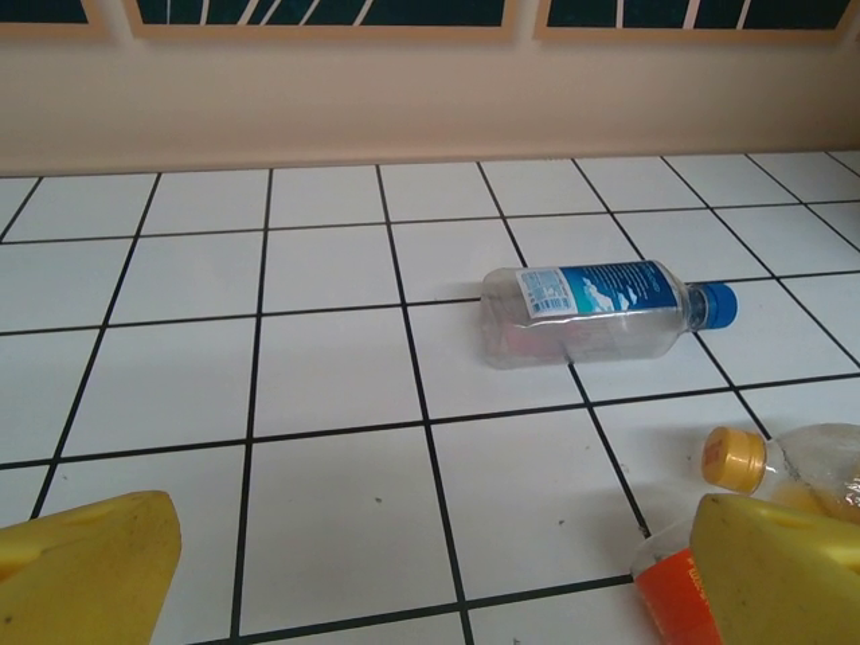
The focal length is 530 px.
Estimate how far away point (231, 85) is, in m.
0.48
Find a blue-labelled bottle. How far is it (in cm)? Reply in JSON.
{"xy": [598, 312], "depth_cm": 30.8}
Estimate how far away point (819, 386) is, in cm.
34.2
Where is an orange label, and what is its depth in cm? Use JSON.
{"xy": [669, 585], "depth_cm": 20.5}
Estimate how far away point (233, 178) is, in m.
0.48
